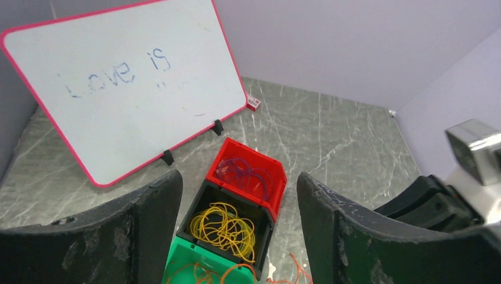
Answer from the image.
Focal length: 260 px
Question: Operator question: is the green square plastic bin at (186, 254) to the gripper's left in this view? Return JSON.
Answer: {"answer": true}

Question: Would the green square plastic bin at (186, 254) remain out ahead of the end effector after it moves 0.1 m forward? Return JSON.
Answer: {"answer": false}

